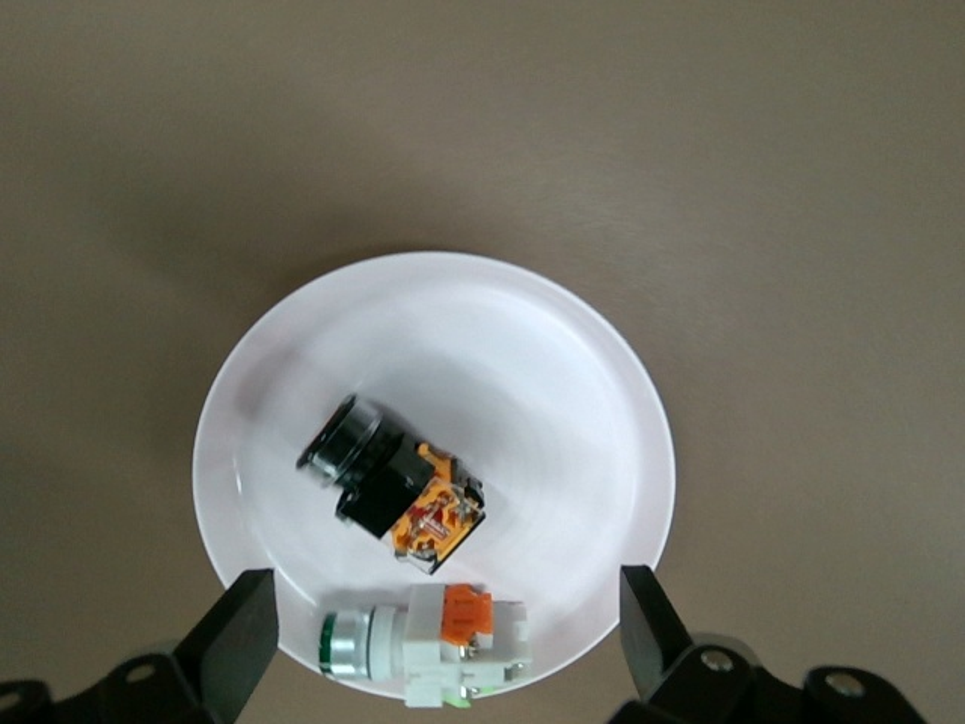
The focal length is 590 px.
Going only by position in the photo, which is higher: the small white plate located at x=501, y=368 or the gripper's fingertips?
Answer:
the small white plate located at x=501, y=368
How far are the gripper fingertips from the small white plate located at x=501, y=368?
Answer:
3.5 in
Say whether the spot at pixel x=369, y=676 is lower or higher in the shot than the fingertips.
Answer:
lower
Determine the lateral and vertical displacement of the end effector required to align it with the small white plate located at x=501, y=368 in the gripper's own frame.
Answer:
0.7 in to the right, 2.0 in up
